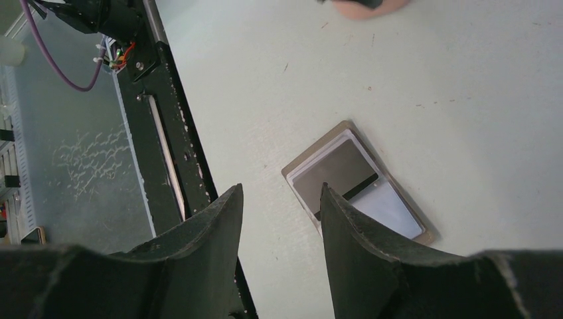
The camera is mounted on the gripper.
Please report the distance between the lens and the point at 499,65. Give it in centimeters. -> 27.6
What's the depth of the point at 502,68 in this frame? Give it in centimeters. -> 27.4
which one is more distant the point at 137,18 or the point at 392,92 -> point at 137,18
Can you see whether the point at 18,236 or the point at 268,243 is farther from the camera? -> point at 18,236
Guess how far the point at 437,129 is from the lens. Give it in centimeters. -> 29.4
If you measured straight from the point at 499,65 to the point at 437,129 with a ruler, what would you get? Give it in centimeters. -> 8.1
